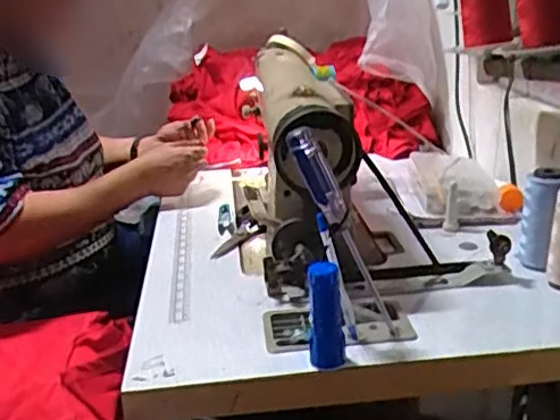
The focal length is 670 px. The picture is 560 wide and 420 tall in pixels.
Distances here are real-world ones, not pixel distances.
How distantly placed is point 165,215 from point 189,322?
345mm

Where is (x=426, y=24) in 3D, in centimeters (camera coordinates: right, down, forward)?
(27.6, -34.9, 126.0)

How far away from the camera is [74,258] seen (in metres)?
1.08

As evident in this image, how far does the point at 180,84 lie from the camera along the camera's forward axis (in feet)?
4.96

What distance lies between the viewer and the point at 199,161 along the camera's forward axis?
3.517ft

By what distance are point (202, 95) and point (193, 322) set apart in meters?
0.82

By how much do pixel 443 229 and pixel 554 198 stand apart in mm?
189

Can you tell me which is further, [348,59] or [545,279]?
[348,59]

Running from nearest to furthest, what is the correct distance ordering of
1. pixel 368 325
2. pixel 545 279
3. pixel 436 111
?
pixel 368 325 → pixel 545 279 → pixel 436 111

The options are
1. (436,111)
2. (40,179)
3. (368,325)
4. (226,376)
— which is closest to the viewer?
(226,376)

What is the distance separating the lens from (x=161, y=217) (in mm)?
1027

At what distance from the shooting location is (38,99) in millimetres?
1079

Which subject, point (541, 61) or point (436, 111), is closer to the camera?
point (541, 61)

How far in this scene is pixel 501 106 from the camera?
106.0cm

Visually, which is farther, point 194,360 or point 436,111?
point 436,111

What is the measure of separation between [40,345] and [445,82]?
2.764ft

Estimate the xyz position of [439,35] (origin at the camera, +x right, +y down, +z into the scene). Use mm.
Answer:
(290, -318, 1221)

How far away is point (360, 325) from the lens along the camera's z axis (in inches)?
26.83

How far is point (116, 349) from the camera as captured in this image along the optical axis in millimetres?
804

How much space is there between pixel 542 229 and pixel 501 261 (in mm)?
66

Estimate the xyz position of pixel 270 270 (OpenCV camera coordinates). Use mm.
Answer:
(-10, 67, 747)

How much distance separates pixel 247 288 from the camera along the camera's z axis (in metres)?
0.78

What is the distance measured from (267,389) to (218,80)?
892 mm
